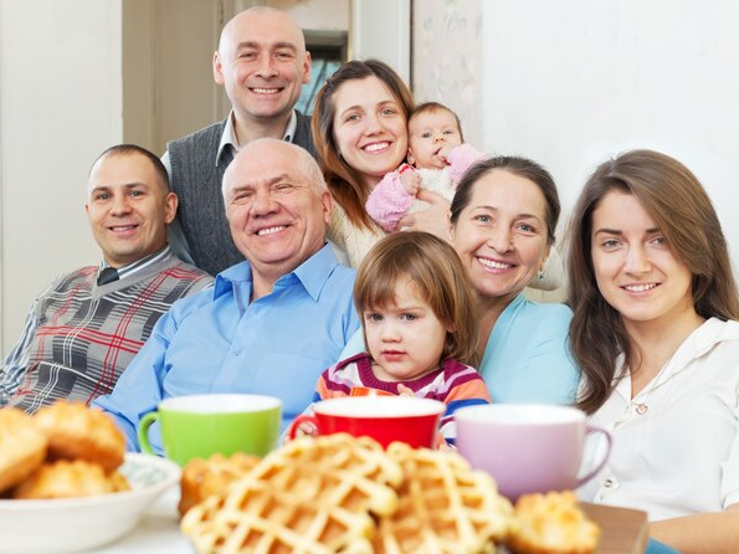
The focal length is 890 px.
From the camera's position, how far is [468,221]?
1689 millimetres

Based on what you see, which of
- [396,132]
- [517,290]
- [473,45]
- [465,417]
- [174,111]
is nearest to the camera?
[465,417]

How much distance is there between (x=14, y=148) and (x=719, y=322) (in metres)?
3.07

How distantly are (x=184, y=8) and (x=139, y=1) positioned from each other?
539mm

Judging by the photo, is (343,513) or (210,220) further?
(210,220)

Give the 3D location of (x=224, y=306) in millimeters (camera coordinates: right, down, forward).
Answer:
(-316, 64, 1933)

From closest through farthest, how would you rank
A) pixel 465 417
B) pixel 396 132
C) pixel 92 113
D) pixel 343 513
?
1. pixel 343 513
2. pixel 465 417
3. pixel 396 132
4. pixel 92 113

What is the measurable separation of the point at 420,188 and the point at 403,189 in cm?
9

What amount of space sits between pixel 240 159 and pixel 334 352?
53 centimetres

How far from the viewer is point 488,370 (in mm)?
1584

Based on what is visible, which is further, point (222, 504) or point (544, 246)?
point (544, 246)

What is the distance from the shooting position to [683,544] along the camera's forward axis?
3.97ft

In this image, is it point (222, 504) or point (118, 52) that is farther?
point (118, 52)

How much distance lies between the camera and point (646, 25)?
182 cm

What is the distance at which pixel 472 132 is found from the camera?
285cm

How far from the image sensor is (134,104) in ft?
14.4

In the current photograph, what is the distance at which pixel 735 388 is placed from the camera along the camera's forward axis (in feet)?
4.39

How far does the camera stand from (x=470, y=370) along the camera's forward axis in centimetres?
144

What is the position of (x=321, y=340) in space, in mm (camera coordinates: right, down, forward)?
(-95, 126, 1745)

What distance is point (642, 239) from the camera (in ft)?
4.79

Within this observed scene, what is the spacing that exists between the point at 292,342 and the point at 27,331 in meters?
1.04

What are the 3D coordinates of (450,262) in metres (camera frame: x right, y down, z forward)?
(0.14, -0.02, 1.49)

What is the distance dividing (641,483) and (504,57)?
1.53 m
